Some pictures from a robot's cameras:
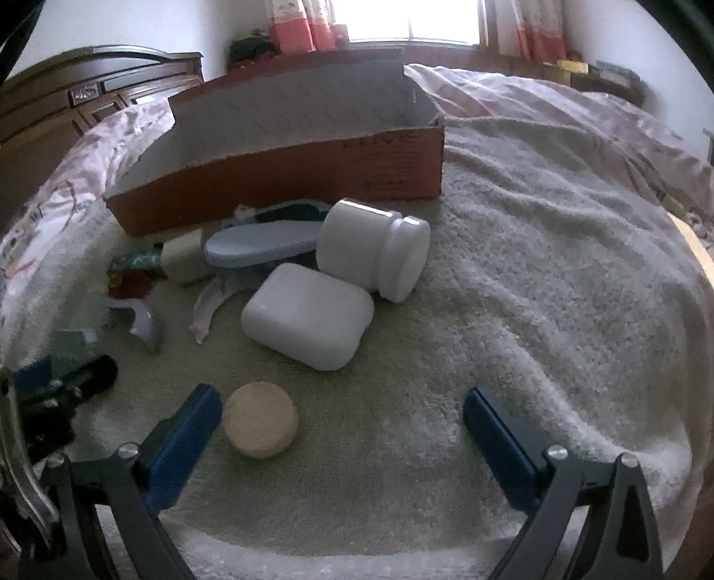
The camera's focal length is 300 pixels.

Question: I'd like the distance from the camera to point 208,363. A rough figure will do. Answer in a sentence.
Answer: It's 132 millimetres away.

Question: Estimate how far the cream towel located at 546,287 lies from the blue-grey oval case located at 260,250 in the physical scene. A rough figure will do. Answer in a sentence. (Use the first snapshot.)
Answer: I'd say 156 millimetres.

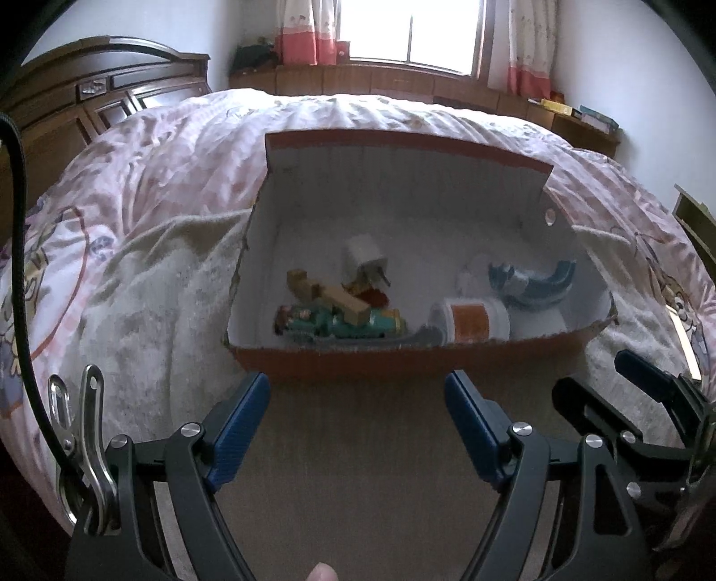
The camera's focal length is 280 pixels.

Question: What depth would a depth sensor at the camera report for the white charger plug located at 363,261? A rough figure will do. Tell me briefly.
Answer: 190 millimetres, roughly.

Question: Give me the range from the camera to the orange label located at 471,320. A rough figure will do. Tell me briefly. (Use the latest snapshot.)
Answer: Maybe 149 millimetres.

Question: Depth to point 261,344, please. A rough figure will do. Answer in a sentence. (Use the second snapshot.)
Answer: The camera is 174 millimetres from point 261,344.

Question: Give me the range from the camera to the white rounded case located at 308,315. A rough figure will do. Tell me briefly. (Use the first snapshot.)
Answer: Estimated at 122 millimetres.

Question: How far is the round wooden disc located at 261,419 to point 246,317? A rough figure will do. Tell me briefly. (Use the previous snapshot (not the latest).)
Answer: Looks like 45 millimetres.

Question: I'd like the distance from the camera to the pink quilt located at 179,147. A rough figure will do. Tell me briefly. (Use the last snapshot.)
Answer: Around 402 millimetres.

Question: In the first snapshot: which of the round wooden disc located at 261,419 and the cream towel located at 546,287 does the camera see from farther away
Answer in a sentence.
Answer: The cream towel, it's more distant.

